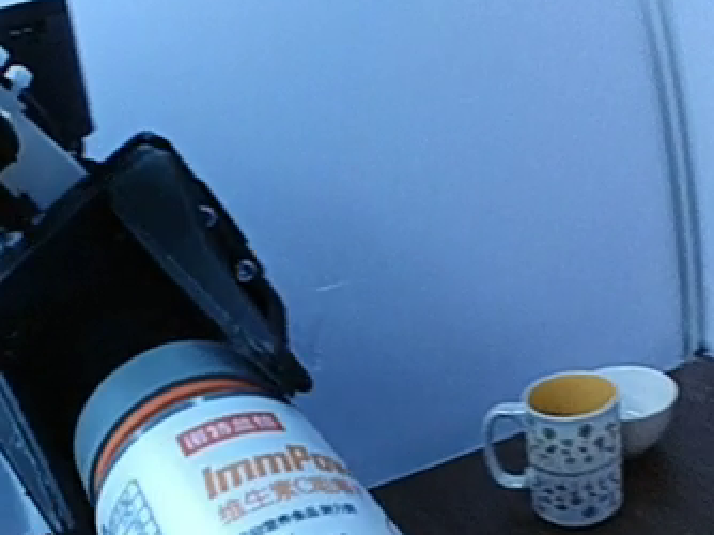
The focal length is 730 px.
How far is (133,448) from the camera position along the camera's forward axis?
12.7 cm

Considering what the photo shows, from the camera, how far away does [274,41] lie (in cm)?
69.8

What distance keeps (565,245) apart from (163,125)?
478 millimetres

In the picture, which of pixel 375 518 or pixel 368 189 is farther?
pixel 368 189

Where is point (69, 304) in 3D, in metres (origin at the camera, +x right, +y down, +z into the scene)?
(-0.081, 0.010, 0.193)

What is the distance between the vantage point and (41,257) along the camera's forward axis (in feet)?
0.600

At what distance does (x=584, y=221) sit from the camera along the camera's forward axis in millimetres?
851

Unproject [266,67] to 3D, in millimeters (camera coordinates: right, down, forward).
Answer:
(-86, -199, 700)

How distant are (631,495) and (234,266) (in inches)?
23.52

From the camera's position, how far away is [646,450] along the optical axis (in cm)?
70.4

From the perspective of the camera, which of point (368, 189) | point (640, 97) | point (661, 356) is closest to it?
point (368, 189)

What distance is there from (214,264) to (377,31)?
617mm

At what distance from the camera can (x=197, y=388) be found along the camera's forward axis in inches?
5.37

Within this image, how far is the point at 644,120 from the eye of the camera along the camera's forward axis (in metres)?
0.856

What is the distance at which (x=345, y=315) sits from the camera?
774 mm

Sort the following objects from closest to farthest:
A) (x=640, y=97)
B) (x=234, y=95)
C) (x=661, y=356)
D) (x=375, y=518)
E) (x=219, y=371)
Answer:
(x=375, y=518)
(x=219, y=371)
(x=234, y=95)
(x=640, y=97)
(x=661, y=356)

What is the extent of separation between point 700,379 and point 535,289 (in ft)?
0.775

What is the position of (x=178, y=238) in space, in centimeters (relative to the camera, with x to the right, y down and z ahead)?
(-4.3, -0.7, 17.2)

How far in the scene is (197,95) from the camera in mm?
684

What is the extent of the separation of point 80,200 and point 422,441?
701mm

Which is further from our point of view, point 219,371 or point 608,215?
point 608,215

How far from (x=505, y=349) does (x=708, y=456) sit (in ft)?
0.898

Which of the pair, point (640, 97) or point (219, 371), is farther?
point (640, 97)
